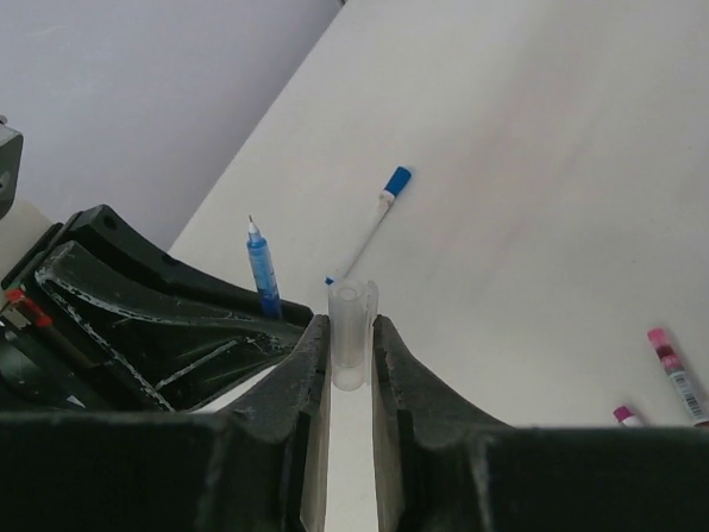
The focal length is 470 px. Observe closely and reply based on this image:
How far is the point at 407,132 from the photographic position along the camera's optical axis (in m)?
0.525

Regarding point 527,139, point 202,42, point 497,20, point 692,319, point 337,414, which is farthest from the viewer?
point 202,42

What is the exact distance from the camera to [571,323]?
32.2 centimetres

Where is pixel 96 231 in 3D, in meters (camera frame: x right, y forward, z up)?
(-0.117, 0.212, 0.016)

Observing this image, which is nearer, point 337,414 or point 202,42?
point 337,414

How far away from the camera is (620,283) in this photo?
316 mm

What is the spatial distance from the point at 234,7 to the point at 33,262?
2.242 ft

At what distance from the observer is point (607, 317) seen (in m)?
0.310

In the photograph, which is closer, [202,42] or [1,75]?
[1,75]

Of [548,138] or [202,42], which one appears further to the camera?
[202,42]

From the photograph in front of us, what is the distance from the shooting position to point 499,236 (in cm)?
39.0

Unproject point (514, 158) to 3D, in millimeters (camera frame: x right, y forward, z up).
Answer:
(146, 421, 97)

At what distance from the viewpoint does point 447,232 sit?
42.2cm

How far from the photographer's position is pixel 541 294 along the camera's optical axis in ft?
1.130

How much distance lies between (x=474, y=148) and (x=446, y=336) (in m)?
0.196

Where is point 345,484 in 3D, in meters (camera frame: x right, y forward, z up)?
(-0.007, 0.359, -0.170)

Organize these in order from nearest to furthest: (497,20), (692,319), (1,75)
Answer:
(692,319) < (497,20) < (1,75)

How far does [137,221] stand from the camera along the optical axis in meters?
0.733

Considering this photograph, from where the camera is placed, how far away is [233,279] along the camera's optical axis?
0.574m

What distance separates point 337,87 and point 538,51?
0.289 meters

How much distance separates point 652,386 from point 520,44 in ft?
1.234

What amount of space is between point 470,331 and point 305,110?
45.5cm

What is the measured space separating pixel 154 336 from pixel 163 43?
0.621 m
